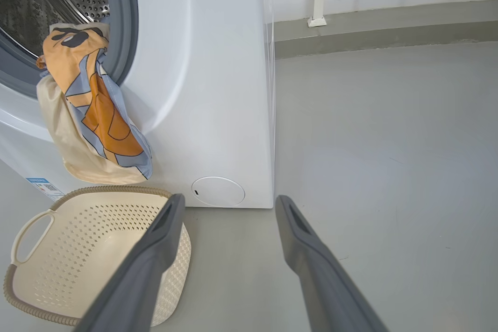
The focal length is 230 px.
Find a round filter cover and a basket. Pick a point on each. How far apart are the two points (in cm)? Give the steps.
Round filter cover: pixel (218, 191), depth: about 43.6 cm
Basket: pixel (78, 257), depth: about 46.6 cm
Offset in the image plane: about 32.4 cm
Depth offset = 46.6 - 43.6 = 3.0 cm
Straight-line distance = sqrt(offset in the image plane^2 + depth offset^2) = sqrt(32.4^2 + 3.0^2) = 32.5 cm
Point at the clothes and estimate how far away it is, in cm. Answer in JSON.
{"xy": [92, 112], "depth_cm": 31.8}
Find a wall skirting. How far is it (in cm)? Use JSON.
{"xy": [391, 28], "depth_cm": 82.0}
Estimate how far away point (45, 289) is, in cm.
39.1
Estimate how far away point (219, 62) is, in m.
0.252
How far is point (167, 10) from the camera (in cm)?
23.5
